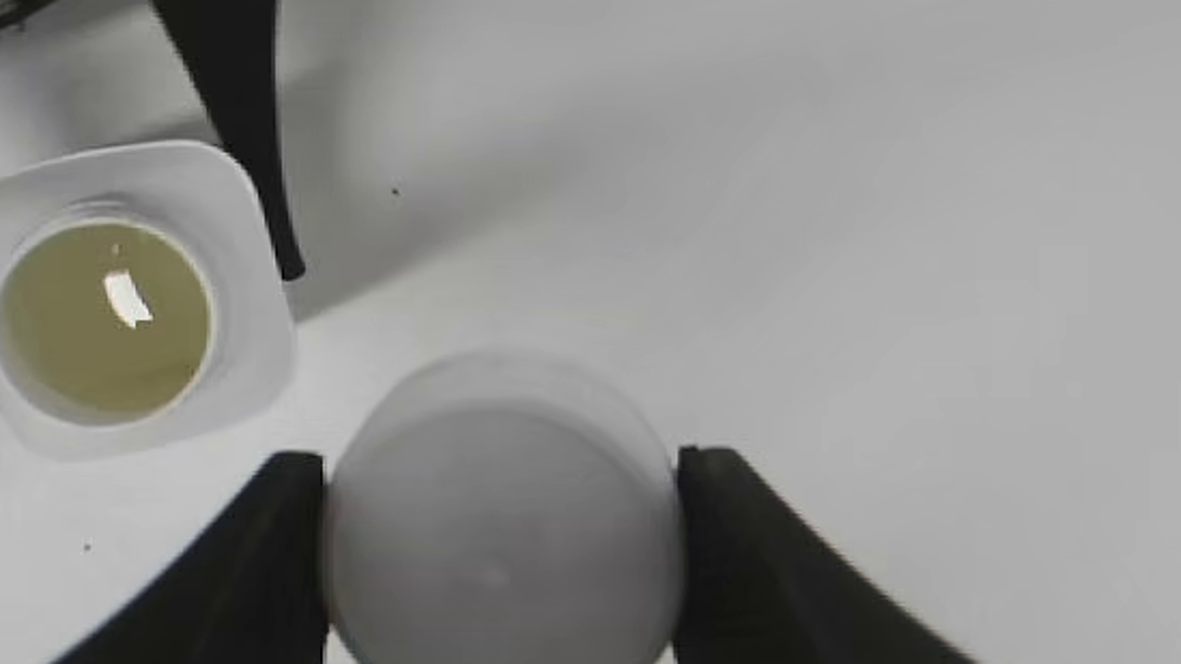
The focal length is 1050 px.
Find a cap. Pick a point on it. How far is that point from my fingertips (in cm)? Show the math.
Where the fingertips would meet: at (503, 530), depth ≈ 12.1 cm
Cap: at (504, 570), depth ≈ 10.1 cm
Forward = object depth − fingertip depth = 10.1 − 12.1 = -2.0 cm
Right of the fingertips ≈ 0.0 cm
Down from the fingertips ≈ 0.0 cm
Distance = √(forward² + right² + down²) = √((-2.0)² + 0.0² + 0.0²) = 2.0 cm
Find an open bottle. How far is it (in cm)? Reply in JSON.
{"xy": [112, 293], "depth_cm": 16.6}
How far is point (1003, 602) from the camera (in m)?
0.350
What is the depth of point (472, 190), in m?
0.300
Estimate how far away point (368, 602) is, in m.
0.103
